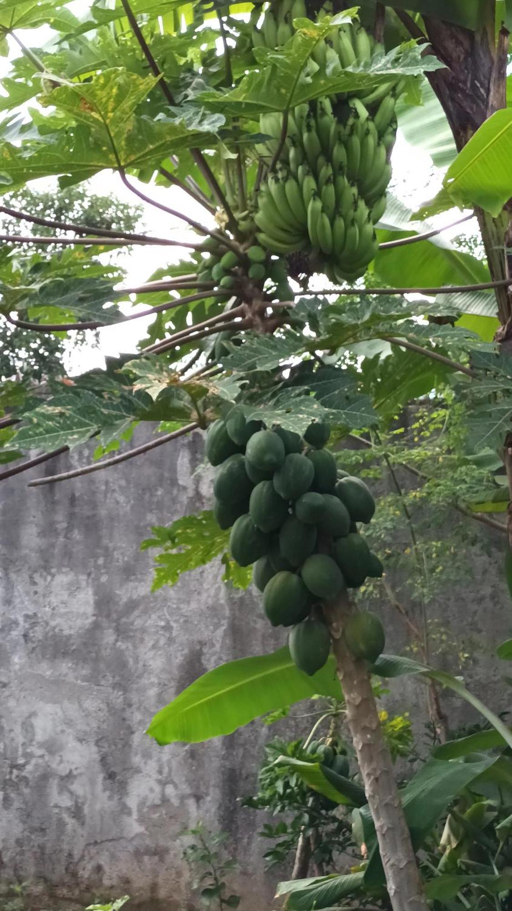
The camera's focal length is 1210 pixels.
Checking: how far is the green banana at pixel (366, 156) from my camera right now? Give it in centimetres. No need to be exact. 346 cm
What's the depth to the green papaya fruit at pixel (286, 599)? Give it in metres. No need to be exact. 3.23 m
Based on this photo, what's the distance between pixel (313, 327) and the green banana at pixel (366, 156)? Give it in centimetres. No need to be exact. 55 cm
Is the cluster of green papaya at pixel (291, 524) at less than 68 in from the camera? No
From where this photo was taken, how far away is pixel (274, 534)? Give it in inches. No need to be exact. 131 in
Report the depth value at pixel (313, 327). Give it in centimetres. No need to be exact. 331 cm
